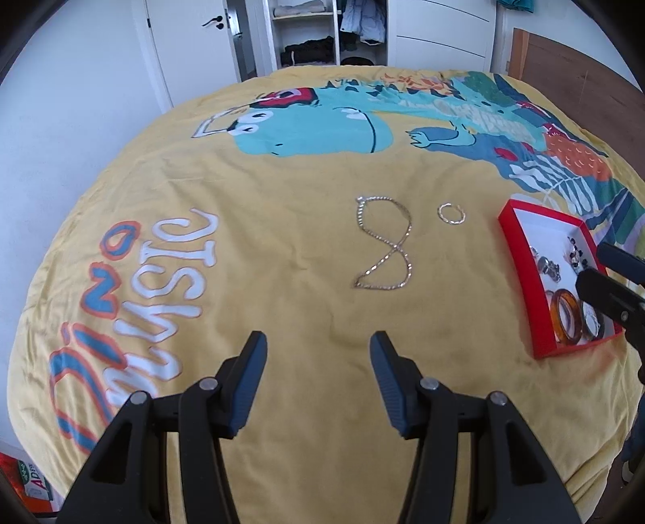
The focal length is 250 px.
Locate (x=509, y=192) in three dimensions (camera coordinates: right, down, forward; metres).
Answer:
(0.316, -0.133, 0.306)

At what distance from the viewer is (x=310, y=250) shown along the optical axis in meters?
0.268

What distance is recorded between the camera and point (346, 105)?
1.694 feet

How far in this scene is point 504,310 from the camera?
207 mm

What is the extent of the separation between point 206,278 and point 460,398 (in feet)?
0.843

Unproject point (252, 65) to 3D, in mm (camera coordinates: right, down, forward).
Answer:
(-488, -1516, 1293)

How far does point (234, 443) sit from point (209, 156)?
0.461 meters

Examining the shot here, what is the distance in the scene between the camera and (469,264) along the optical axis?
24.4cm

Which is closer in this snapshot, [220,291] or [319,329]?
[319,329]

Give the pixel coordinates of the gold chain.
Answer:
(396, 247)

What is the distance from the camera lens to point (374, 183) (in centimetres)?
32.5

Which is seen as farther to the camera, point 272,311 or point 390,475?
point 272,311

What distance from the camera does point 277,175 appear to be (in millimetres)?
346

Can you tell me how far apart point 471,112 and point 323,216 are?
61.8cm

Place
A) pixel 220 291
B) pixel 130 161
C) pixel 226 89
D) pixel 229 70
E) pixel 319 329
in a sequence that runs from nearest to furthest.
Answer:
pixel 319 329
pixel 220 291
pixel 130 161
pixel 226 89
pixel 229 70

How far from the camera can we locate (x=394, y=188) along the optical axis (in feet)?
1.040

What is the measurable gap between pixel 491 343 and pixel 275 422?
209 mm

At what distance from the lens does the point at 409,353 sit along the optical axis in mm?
197
